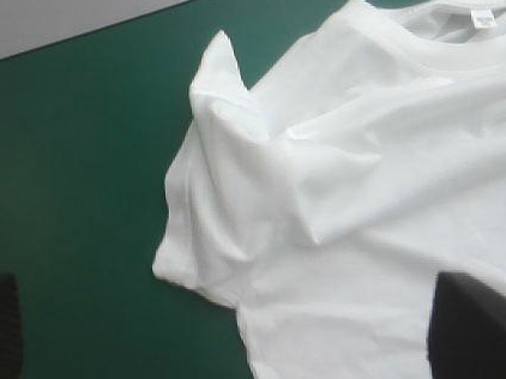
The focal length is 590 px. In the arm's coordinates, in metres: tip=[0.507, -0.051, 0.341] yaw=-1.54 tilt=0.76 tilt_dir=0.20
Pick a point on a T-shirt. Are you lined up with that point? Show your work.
T-shirt: pixel (413, 144)
Where the gripper would land if lowered straight down: (297, 369)
Error right in the picture: about 0.086 m
Error up in the picture: about 0.138 m
Picture right, in the arm's axes = (cos(yaw), sin(yaw)) = (cos(-1.54), sin(-1.54)) = (0.031, -1.000)
Picture up, in the arm's axes = (-sin(yaw), cos(yaw)) = (1.000, 0.031)
Move = error right * picture right + error up * picture up = 0.086 * (0.031, -1.000) + 0.138 * (1.000, 0.031) = (0.141, -0.082) m
Goal = tip + move = (0.507, -0.051) + (0.141, -0.082) = (0.648, -0.133) m
Distance to move = sqrt(0.141^2 + (-0.082)^2) = 0.163 m
Lined up (within 0.02 m)? 0.163 >= 0.02, so no
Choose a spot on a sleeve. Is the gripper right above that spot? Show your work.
Sleeve: pixel (218, 184)
Where the gripper would land if lowered straight down: (297, 369)
Error right in the picture: about -0.043 m
Error up in the picture: about 0.117 m
Picture right, in the arm's axes = (cos(yaw), sin(yaw)) = (cos(-1.54), sin(-1.54)) = (0.031, -1.000)
Picture up, in the arm's axes = (-sin(yaw), cos(yaw)) = (1.000, 0.031)
Move = error right * picture right + error up * picture up = -0.043 * (0.031, -1.000) + 0.117 * (1.000, 0.031) = (0.116, 0.047) m
Goal = tip + move = (0.507, -0.051) + (0.116, 0.047) = (0.623, -0.004) m
Distance to move = sqrt(0.116^2 + 0.047^2) = 0.125 m
Lined up (within 0.02 m)? 0.125 >= 0.02, so no
